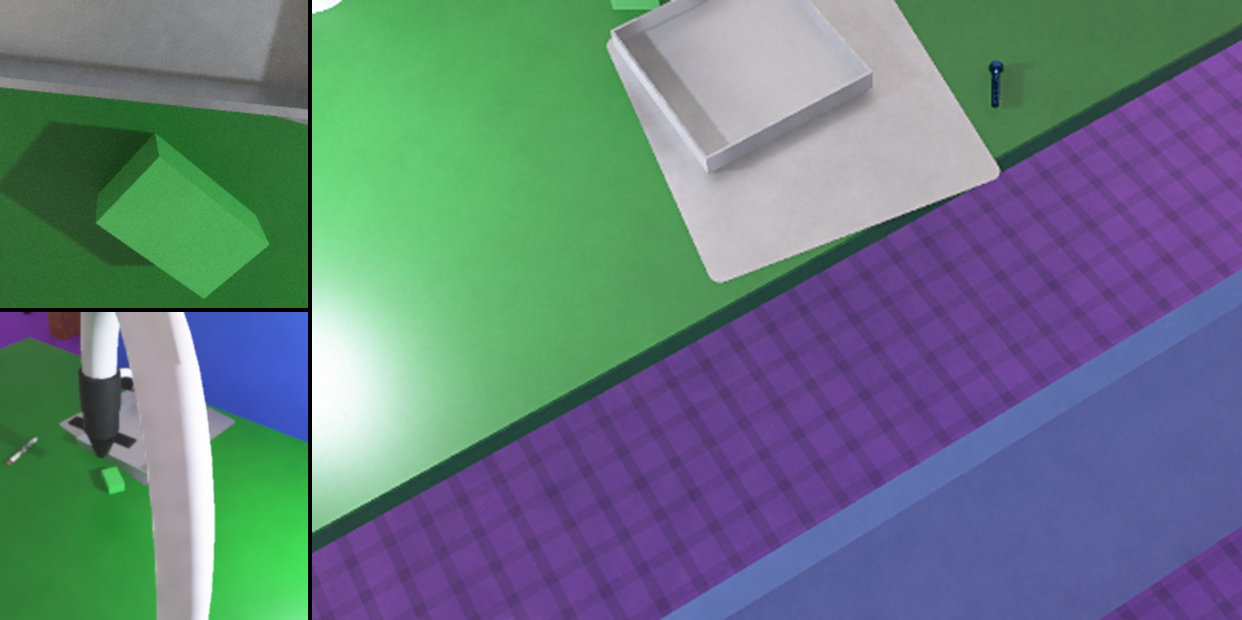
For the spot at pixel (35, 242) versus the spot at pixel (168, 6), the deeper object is the spot at pixel (35, 242).
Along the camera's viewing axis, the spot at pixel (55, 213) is 175 mm out.
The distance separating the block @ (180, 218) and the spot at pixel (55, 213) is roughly 47 mm.
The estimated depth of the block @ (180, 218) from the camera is 157 mm.
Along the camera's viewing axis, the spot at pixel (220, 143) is 168 mm out.
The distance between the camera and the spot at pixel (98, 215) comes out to 158 mm.
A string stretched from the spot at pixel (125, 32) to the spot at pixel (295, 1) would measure 48 mm.
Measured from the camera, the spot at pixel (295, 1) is 148 mm away.
